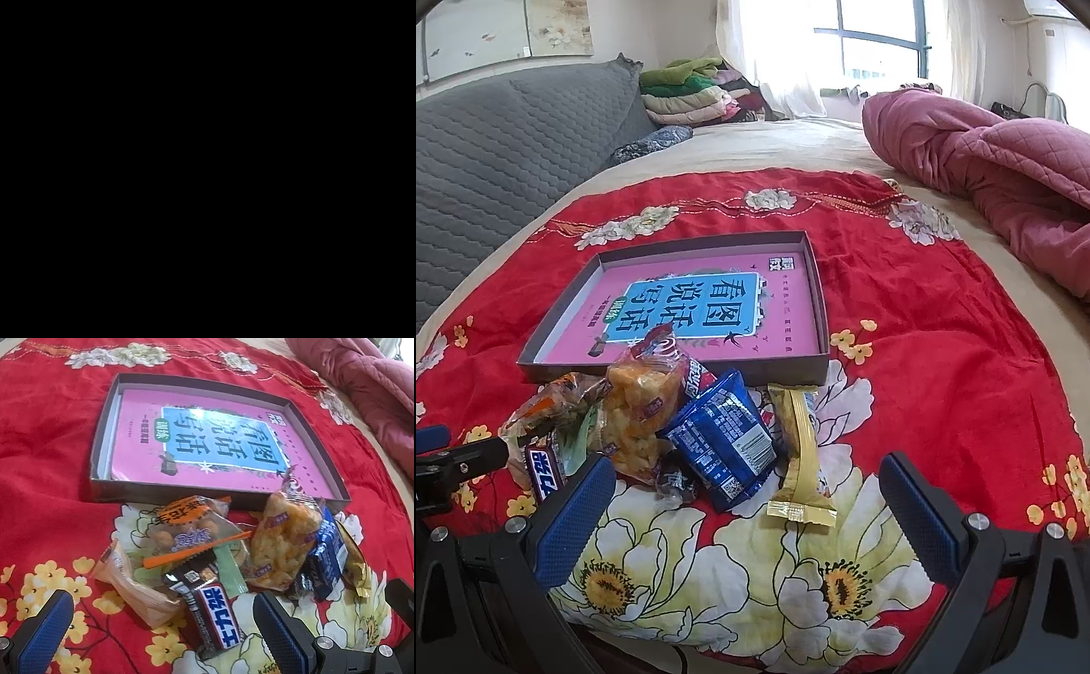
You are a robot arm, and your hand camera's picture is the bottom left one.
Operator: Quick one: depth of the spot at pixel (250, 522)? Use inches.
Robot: 9.2
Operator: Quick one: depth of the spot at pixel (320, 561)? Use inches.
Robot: 7.7
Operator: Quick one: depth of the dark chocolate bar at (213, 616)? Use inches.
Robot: 6.0
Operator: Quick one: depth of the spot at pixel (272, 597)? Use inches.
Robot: 4.1
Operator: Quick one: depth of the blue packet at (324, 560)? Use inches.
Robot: 7.8
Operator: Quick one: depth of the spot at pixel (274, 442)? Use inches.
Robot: 13.3
